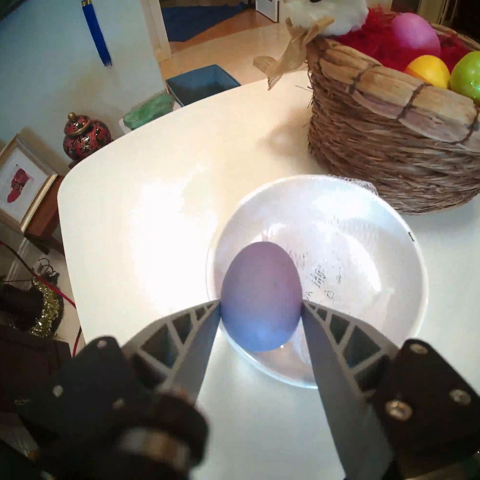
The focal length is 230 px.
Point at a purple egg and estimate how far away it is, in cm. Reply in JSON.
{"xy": [260, 290], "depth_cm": 11.4}
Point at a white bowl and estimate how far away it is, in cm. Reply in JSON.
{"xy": [355, 252], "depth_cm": 17.5}
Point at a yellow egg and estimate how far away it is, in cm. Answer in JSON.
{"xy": [430, 69], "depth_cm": 13.8}
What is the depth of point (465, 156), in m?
0.14
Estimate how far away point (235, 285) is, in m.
0.12
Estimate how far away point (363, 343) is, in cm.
8.0
